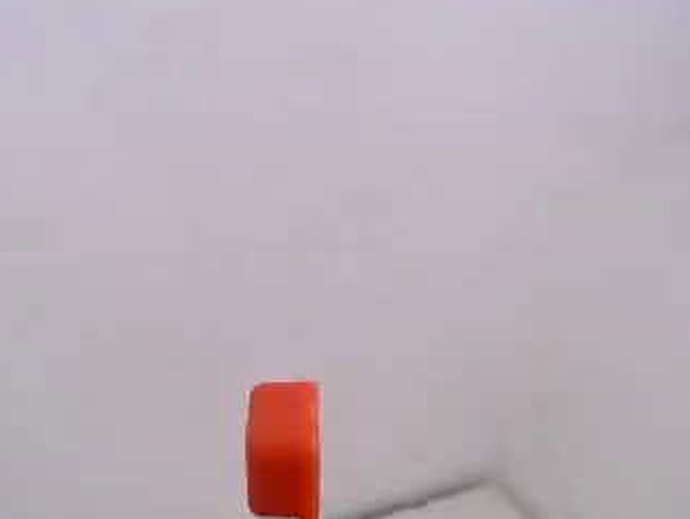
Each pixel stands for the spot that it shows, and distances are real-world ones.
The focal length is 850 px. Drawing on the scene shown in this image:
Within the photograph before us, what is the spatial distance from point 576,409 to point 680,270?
0.208 m

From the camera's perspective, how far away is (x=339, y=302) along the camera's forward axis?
67.4 centimetres

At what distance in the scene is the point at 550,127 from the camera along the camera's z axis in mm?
730

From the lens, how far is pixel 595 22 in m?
0.689

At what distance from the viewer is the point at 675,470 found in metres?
0.949

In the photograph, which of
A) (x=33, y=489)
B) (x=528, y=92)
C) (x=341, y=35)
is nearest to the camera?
(x=341, y=35)

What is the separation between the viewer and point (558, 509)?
1.047 metres

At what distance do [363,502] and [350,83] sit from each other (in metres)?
0.514

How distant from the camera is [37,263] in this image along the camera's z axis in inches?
18.52

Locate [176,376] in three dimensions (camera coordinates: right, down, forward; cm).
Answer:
(-12.0, 8.4, 59.6)

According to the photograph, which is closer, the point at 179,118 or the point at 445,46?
the point at 179,118

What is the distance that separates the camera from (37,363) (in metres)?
0.508

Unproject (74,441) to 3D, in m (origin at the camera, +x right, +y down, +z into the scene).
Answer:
(-0.185, 0.124, 0.563)

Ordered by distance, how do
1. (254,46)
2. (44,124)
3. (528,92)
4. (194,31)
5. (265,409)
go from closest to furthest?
(265,409) → (44,124) → (194,31) → (254,46) → (528,92)

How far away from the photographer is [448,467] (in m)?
0.992

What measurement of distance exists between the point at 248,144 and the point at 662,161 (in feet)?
1.768

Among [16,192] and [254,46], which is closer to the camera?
[16,192]

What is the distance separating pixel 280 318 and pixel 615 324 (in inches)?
20.55

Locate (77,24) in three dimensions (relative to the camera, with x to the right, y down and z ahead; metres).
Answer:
(-0.130, -0.113, 0.414)

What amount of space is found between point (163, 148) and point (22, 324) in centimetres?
13.2

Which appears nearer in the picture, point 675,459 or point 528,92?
point 528,92

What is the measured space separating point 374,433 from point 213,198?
38.3 centimetres

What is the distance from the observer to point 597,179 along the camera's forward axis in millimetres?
835
